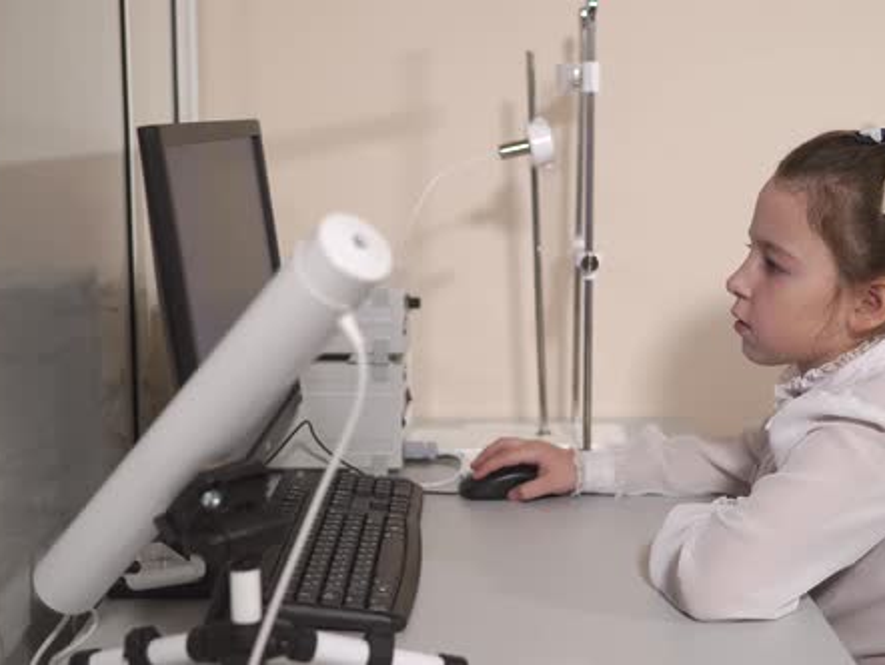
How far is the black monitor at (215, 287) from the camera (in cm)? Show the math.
Opposite edges: (196, 121), (246, 458)
Physical size ≈ 31.4 cm
Size in pixels = sqrt((246 - 196)^2 + (458 - 121)^2) = 341 px
Focal length ≈ 1220 px
Depth = focal length * physical size / size in pixels = 1220 * 31.4 / 341 = 112.3 cm
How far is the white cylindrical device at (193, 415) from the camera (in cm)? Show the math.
Opposite edges: (374, 226), (44, 606)
Physical size ≈ 30.5 cm
Size in pixels = sqrt((374 - 44)^2 + (606 - 226)^2) = 503 px
Depth = focal length * physical size / size in pixels = 1220 * 30.5 / 503 = 74.0 cm
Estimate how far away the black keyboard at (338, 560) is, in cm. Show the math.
Opposite edges: (347, 470), (347, 630)
Physical size ≈ 14.9 cm
Size in pixels = 630 - 470 = 160 px
Depth = focal length * physical size / size in pixels = 1220 * 14.9 / 160 = 113.6 cm
